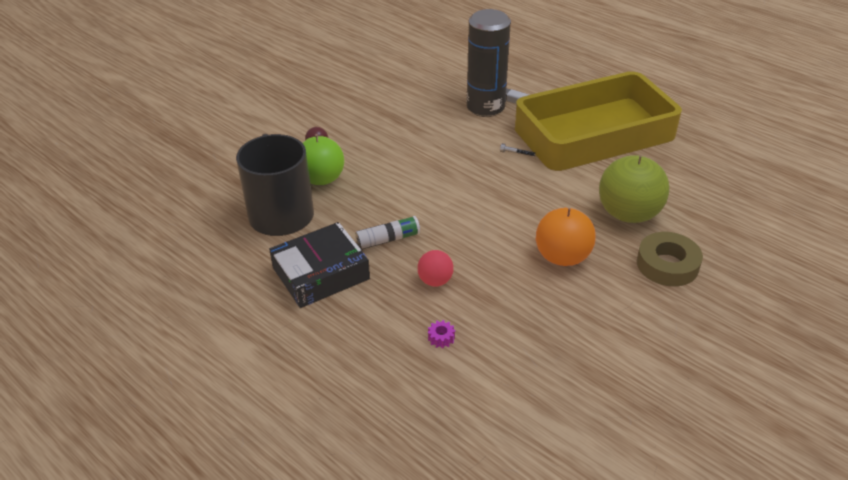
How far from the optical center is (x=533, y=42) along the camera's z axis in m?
1.254

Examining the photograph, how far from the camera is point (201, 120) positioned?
110.7 cm

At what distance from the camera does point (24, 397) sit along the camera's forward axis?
767mm

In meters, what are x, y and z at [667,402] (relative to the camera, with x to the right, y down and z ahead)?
(0.224, 0.149, 0.754)

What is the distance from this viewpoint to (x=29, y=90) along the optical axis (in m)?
1.169

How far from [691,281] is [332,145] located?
0.434 meters

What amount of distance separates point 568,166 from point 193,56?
0.599 m

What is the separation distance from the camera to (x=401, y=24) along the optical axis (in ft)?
4.272

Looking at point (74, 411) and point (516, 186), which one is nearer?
point (74, 411)

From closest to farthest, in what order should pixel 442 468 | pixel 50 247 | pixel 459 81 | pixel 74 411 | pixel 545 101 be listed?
pixel 442 468, pixel 74 411, pixel 50 247, pixel 545 101, pixel 459 81

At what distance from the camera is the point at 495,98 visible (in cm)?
108.3

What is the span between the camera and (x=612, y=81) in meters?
1.099

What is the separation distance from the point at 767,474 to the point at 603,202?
1.128ft

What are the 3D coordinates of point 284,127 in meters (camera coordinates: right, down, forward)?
(-0.186, -0.150, 1.092)

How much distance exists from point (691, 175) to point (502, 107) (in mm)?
262

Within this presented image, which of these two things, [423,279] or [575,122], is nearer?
[423,279]

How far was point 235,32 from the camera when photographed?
4.229ft
